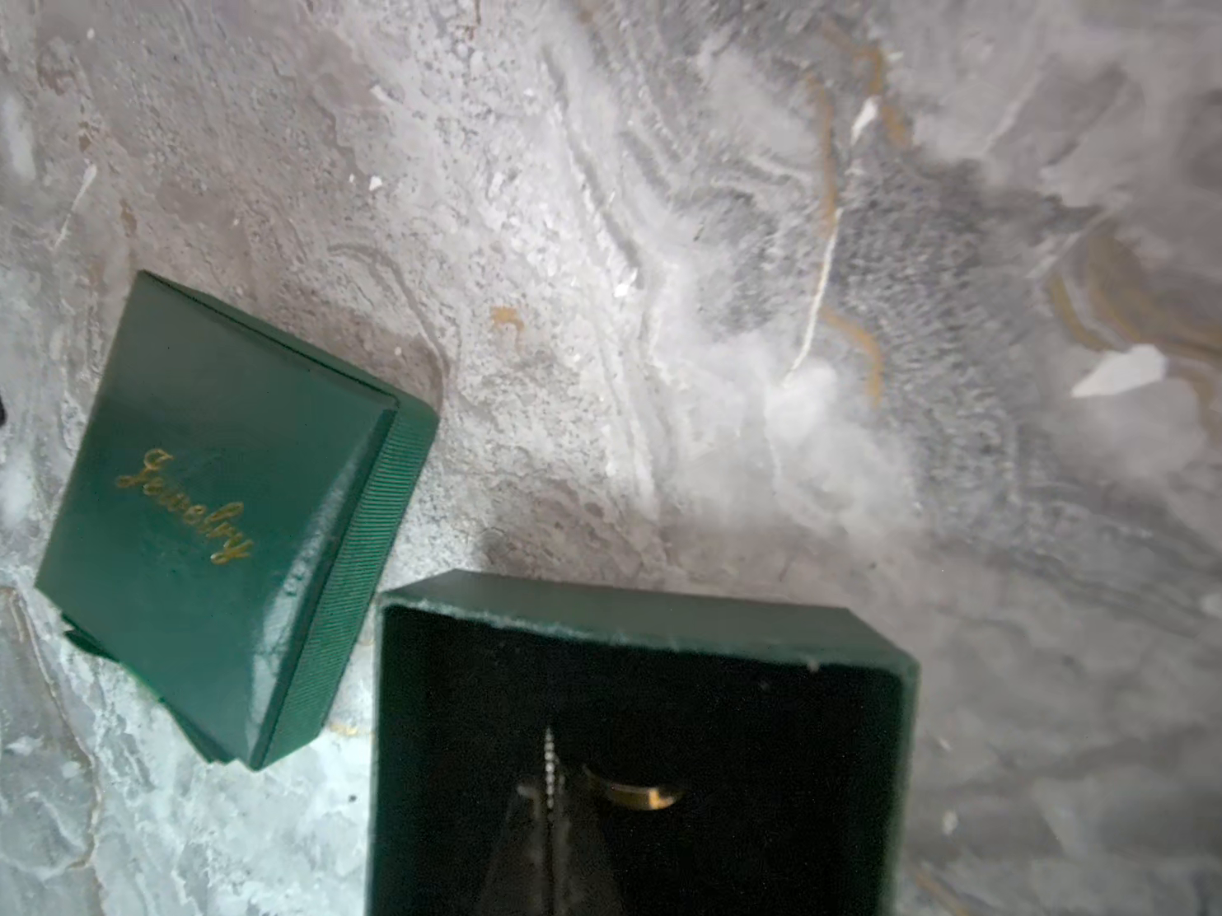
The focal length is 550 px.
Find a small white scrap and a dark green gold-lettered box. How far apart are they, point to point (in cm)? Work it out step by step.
Small white scrap: at (1127, 368), depth ≈ 9.3 cm
Dark green gold-lettered box: at (249, 461), depth ≈ 12.1 cm
Gap across the image ≈ 16.4 cm
Depth gap = 12.1 - 9.3 = 2.8 cm
Straight-line distance = √(gap across the image² + depth gap²) = √(16.4² + 2.8²) = 16.6 cm
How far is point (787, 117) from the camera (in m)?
0.11
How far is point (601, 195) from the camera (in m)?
0.12
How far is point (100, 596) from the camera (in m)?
0.13
